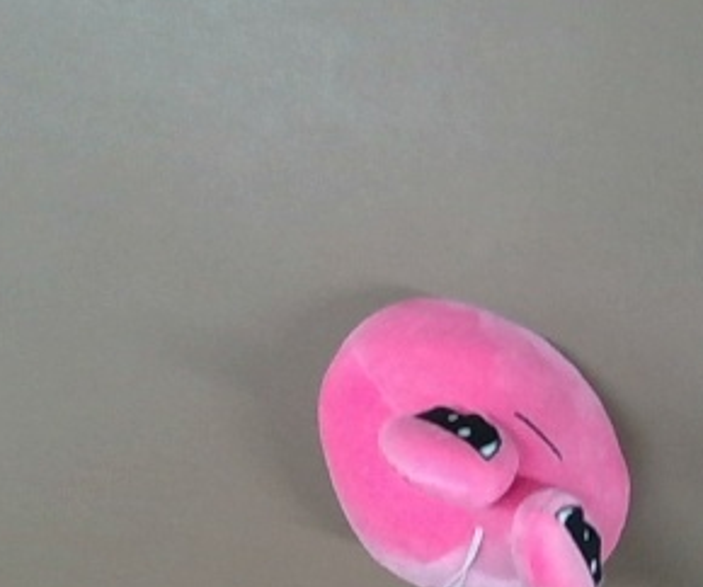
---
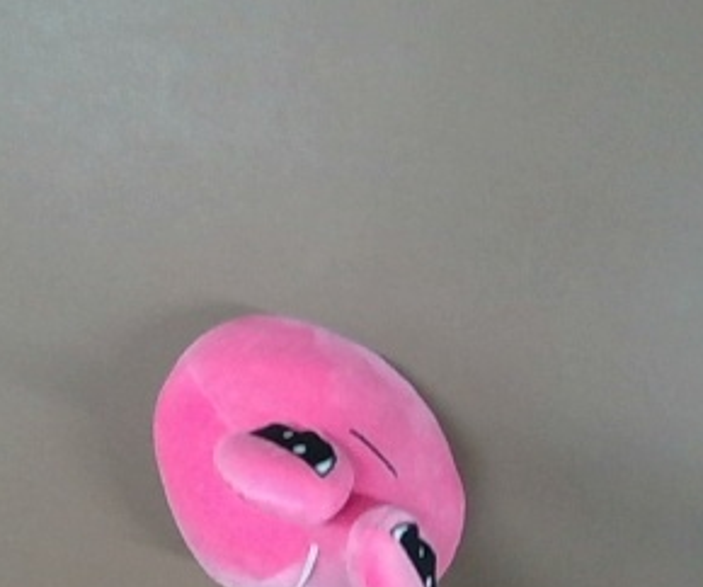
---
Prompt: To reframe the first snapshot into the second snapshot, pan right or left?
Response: Right

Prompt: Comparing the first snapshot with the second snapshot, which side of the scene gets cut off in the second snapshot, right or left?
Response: Left

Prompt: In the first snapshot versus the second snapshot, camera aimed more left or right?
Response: Left

